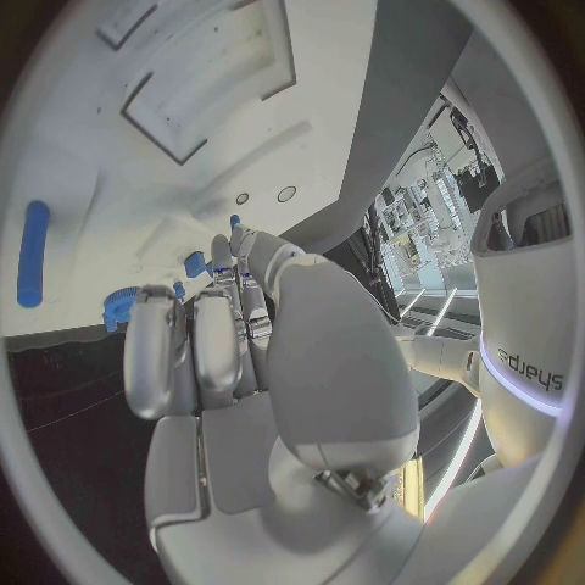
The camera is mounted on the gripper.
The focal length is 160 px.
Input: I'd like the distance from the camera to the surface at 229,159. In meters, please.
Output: 0.096 meters
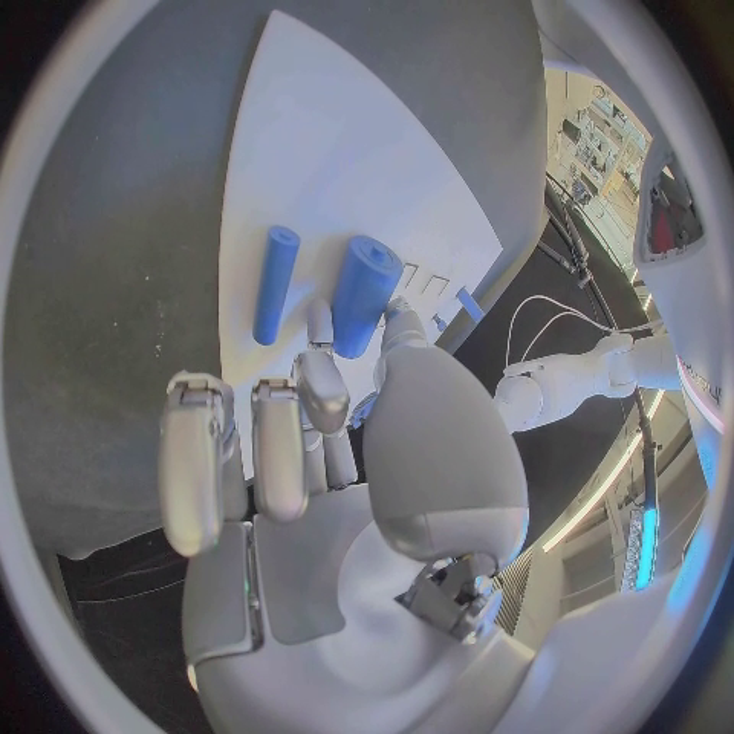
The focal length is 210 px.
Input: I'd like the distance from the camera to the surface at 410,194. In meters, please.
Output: 0.113 meters
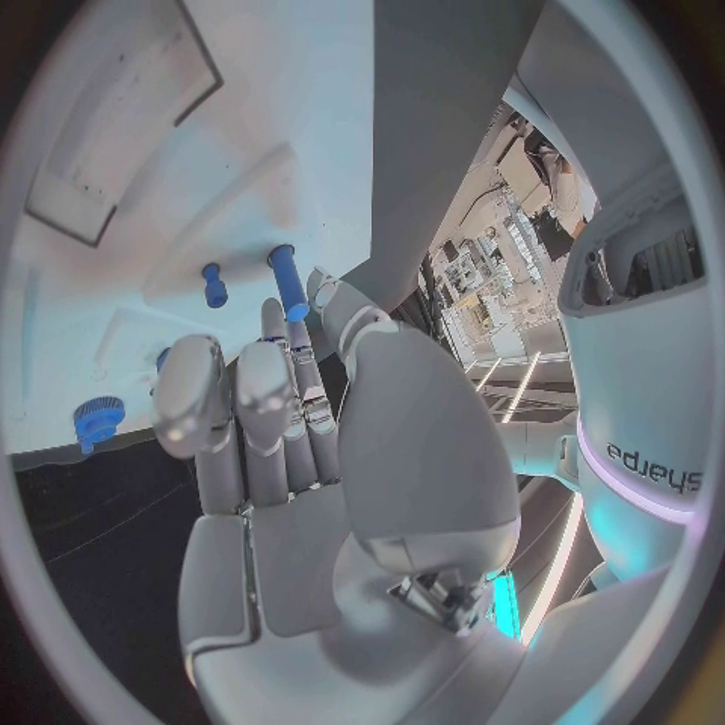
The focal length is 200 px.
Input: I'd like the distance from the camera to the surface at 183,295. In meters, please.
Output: 0.104 meters
